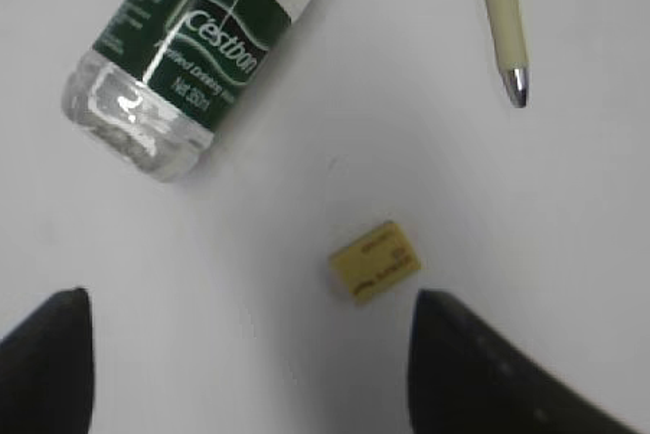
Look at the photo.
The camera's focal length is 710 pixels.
width of the small yellow eraser located at (379, 260)? I need it in inches. Tell me briefly.
It measures about 0.9 inches.
how long is the small yellow eraser located at (379, 260)
I need it in inches. Tell me briefly.
Maybe 1.3 inches.
What depth would a depth sensor at the camera report for the small yellow eraser located at (379, 260)? I need it in inches. Tell me briefly.
Approximately 11.5 inches.
